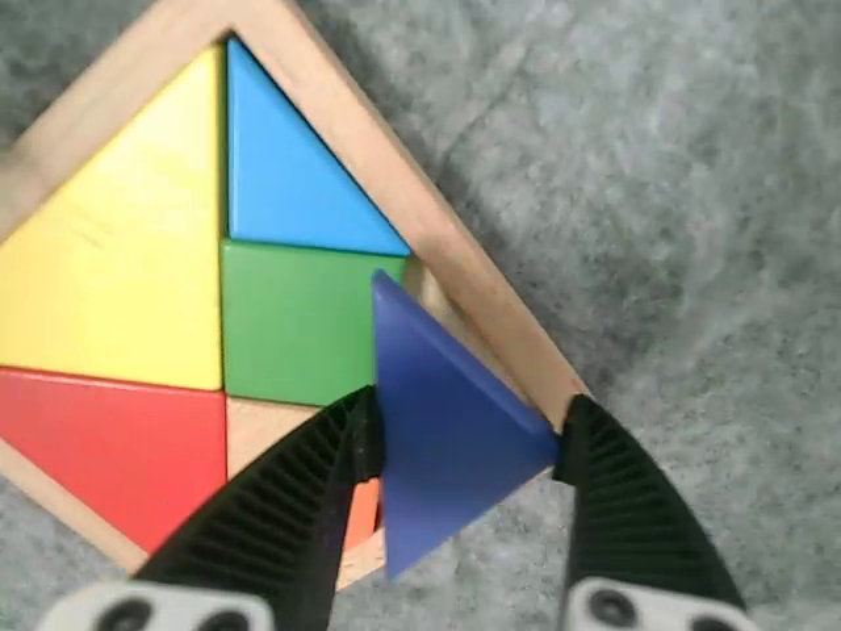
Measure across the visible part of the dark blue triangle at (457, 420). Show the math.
True size ≈ 3.2 cm
Edges: (384, 424), (543, 416)
Apparent size = √((543 − 384)² + (424 − 416)²) = 159 px
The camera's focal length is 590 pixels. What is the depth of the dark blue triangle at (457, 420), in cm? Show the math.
Distance = focal length × true size ÷ apparent size = 590 × 3.2 ÷ 159 = 11.9 cm
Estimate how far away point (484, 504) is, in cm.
12.7
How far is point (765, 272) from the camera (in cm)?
12.8
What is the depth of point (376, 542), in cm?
14.7
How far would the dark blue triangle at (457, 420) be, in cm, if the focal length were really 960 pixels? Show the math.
Distance = focal length × true size ÷ apparent size = 960 × 3.2 ÷ 159 = 19.3 cm
